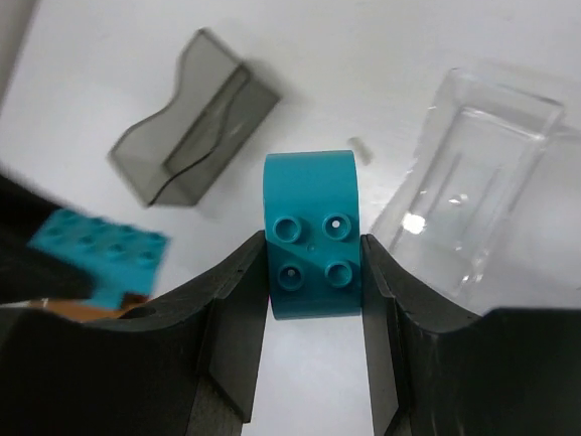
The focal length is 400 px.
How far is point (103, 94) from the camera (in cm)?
49.6
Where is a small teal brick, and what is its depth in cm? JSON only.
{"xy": [122, 255], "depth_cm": 21.0}
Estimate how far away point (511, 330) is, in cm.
3.3
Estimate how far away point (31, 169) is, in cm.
53.0
